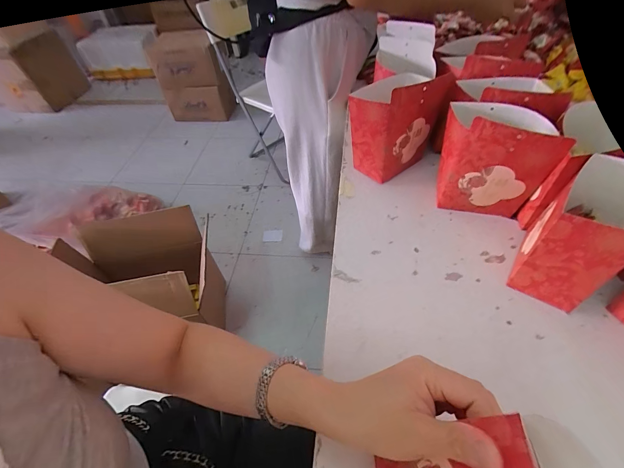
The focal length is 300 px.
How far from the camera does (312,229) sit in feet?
3.482

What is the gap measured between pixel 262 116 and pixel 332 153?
70.2 centimetres

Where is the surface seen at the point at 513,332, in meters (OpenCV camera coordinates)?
(0.219, 0.107, 0.328)

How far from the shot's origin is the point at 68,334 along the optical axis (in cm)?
21.1

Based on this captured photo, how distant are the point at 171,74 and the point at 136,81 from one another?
1.982ft

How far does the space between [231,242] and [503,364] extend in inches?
47.76

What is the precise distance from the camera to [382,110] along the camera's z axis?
0.409 metres

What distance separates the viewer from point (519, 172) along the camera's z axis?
0.365 metres

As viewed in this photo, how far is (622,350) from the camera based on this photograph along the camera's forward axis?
308mm

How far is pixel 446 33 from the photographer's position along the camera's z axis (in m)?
0.844

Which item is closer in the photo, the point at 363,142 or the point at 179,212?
the point at 363,142

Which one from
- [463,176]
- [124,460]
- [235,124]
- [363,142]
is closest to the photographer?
[124,460]

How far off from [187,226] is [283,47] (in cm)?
62.5

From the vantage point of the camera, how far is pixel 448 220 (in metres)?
0.438

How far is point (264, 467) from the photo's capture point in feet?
1.365

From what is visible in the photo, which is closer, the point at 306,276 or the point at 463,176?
the point at 463,176

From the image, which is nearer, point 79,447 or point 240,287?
point 79,447

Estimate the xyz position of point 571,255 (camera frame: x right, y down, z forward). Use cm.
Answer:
(24.7, 2.0, 28.8)

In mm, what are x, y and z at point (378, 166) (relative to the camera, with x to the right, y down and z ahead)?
(104, -106, 476)

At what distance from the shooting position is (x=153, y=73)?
195.1 cm

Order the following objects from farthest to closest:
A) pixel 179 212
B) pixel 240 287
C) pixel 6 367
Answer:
pixel 240 287 → pixel 179 212 → pixel 6 367

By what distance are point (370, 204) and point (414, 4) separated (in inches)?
20.34

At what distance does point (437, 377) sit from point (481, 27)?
95.4 cm
